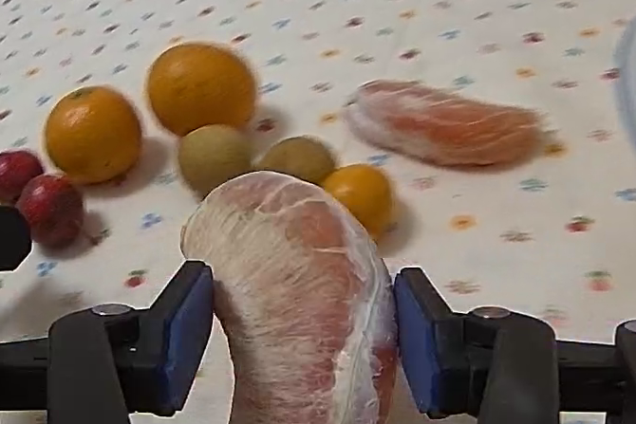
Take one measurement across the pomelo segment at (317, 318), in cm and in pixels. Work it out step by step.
Physical size ≈ 3.0 cm
Opposite edges: (227, 339), (391, 301)
Size in pixels = sqrt((391 - 227)^2 + (339 - 301)^2) = 168 px
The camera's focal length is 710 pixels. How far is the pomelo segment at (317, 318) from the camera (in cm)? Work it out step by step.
Distance from the camera = focal length * physical size / size in pixels = 710 * 3.0 / 168 = 12.7 cm
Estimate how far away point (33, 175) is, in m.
0.258
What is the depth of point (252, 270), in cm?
12.8
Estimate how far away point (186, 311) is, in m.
0.109
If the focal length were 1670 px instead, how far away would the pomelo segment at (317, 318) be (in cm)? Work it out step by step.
Distance from the camera = focal length * physical size / size in pixels = 1670 * 3.0 / 168 = 29.8 cm
